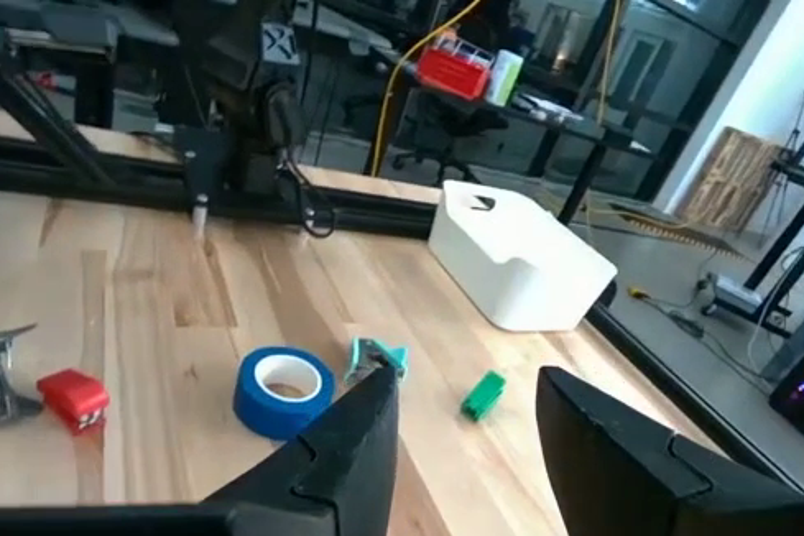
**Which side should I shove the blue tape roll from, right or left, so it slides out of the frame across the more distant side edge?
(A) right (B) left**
B

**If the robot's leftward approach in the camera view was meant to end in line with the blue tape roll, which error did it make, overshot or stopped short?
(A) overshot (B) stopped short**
B

